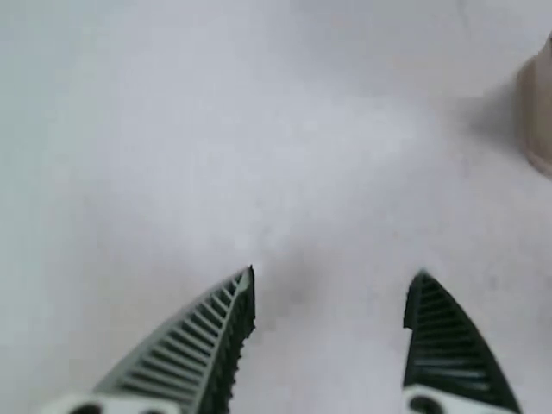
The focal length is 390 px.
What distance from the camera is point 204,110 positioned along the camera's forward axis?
24.5 cm

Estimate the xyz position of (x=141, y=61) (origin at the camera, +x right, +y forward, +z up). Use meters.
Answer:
(-0.094, 0.271, 0.102)

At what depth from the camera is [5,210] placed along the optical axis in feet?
0.78

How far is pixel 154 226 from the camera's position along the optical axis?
0.721ft

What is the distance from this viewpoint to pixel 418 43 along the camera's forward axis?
0.23 meters

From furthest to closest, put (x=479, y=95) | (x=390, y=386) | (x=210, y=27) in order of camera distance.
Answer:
(x=210, y=27) → (x=479, y=95) → (x=390, y=386)

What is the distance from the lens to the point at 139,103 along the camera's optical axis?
257 mm

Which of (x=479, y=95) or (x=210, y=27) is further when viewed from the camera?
(x=210, y=27)

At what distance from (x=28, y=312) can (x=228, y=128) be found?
0.15 m

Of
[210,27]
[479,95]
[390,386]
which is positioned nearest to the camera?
[390,386]

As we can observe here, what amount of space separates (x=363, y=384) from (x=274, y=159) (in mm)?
122

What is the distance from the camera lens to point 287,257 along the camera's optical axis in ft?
0.65

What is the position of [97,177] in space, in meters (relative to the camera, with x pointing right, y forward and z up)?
(-0.111, 0.241, 0.019)

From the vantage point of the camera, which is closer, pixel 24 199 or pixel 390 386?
pixel 390 386

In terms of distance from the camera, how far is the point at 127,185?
234 mm

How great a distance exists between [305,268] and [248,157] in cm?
7.4

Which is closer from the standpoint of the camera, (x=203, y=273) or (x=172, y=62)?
(x=203, y=273)

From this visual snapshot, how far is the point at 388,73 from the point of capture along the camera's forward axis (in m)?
0.23

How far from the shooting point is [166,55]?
0.27 metres

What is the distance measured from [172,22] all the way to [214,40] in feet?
0.13

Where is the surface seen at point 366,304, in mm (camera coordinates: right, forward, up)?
(42, 181, -45)

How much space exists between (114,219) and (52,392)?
93 mm

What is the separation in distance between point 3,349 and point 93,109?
154 mm
